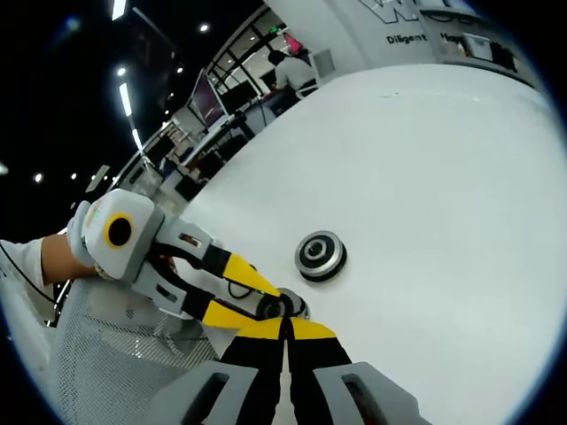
- Looking at this photo, what's the depth of the spot at pixel <307, 116>, in meters? No need to be exact.
- 0.48 m
- Looking at this photo, what's the depth of the spot at pixel <389, 301>, in meters? No need to be exact.
- 0.11 m
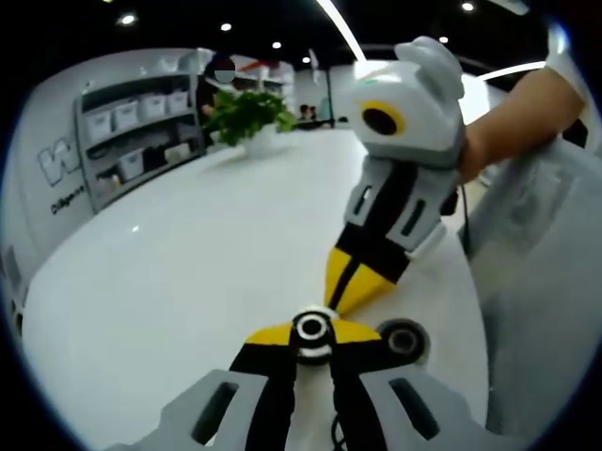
- Looking at this photo, what's the depth of the spot at pixel <356, 187>, in meters? No need to be exact.
- 0.16 m
- Looking at this photo, what's the depth of the spot at pixel <303, 175>, in meters? No need to be exact.
- 0.47 m
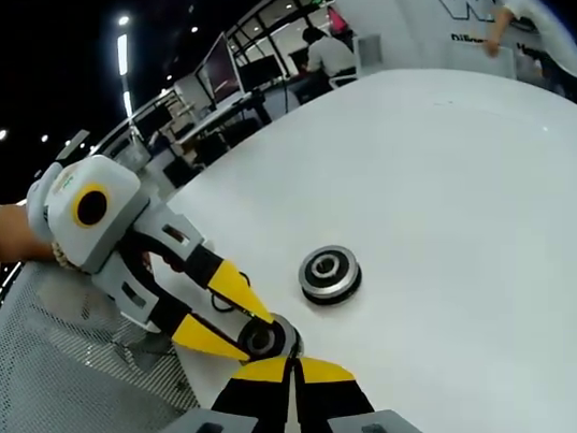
- Looking at this photo, what's the depth of the spot at pixel <184, 213>, in meters? No need to be exact.
- 0.40 m
- Looking at this photo, what's the depth of the spot at pixel <336, 176>, in meters? No need to be exact.
- 0.27 m
